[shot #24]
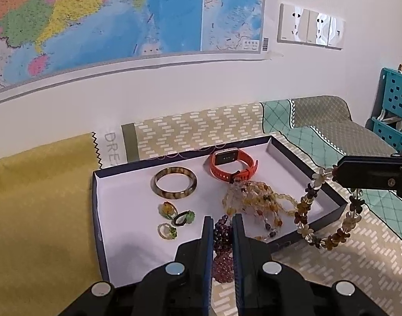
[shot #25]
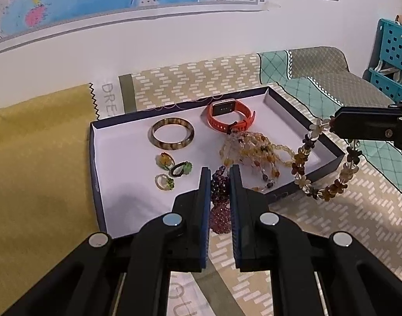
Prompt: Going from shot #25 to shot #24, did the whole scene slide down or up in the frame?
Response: down

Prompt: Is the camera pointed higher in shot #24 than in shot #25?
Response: yes

